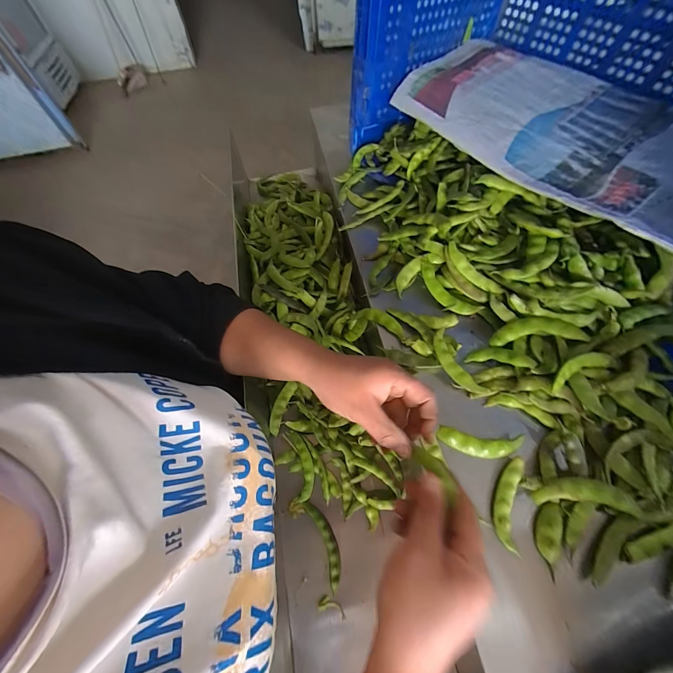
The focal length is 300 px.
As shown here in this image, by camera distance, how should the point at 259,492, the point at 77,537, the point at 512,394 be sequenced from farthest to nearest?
the point at 512,394 > the point at 259,492 > the point at 77,537

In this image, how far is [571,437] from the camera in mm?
320

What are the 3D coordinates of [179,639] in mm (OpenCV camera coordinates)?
(-88, 169, 165)

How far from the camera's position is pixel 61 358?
19.5 centimetres

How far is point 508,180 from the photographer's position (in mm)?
415

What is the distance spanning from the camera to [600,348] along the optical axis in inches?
13.79

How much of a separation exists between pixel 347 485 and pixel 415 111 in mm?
621

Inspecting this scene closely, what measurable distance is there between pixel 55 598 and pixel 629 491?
464mm

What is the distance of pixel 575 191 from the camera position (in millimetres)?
394

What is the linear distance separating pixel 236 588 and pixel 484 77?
2.317ft

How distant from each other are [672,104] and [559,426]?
47.6 cm

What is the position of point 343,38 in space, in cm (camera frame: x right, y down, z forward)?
(5.2, -210.2, 209.1)

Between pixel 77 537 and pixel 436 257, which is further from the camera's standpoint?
pixel 436 257

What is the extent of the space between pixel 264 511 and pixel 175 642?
8.3 centimetres

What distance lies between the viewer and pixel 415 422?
29.1 cm

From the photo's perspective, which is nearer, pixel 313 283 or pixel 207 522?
pixel 207 522

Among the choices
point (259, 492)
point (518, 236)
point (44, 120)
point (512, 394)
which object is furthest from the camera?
point (44, 120)

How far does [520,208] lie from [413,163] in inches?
7.69

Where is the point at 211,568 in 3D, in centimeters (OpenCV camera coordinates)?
(-8.2, 15.3, 19.5)

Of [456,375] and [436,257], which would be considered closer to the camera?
[456,375]

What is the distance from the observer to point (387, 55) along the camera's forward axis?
458 millimetres

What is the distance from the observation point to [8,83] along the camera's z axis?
1647 mm

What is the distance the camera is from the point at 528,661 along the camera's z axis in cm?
27.9
